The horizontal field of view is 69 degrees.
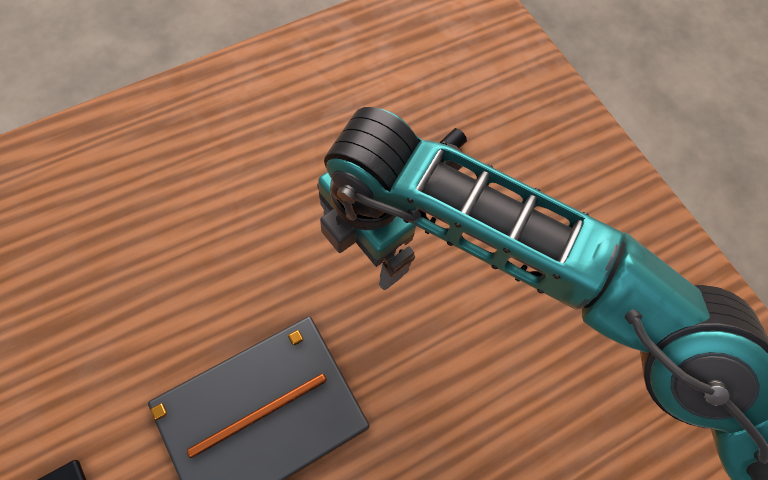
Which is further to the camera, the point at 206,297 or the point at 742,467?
the point at 206,297

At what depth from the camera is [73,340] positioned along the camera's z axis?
2.300 feet

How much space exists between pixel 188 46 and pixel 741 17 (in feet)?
6.48

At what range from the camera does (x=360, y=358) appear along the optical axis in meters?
0.72

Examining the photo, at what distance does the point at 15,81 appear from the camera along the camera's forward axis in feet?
5.69

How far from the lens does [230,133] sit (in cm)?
82.4

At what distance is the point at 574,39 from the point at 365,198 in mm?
1810

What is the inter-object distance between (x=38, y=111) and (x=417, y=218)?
1.70m

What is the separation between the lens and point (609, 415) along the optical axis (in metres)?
0.72

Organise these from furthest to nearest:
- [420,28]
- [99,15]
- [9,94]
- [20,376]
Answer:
1. [99,15]
2. [9,94]
3. [420,28]
4. [20,376]

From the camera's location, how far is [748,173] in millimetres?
1828

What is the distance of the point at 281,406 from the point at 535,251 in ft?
1.34

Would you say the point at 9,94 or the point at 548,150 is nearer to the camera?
the point at 548,150

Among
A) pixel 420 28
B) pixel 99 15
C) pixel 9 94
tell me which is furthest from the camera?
pixel 99 15

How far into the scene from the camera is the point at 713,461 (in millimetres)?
710

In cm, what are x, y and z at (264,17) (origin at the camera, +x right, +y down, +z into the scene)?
(-40.3, -75.0, 189.9)

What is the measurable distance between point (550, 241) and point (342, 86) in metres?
0.55

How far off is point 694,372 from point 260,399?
1.577 feet

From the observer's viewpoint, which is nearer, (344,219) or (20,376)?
(344,219)

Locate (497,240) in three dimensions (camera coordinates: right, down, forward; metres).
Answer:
(0.082, 0.000, 0.408)

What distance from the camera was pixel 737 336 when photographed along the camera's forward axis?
37.6cm

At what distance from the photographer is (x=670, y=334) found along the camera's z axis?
39.4cm

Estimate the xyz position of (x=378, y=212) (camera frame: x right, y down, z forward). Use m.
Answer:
(-0.005, -0.024, 0.484)
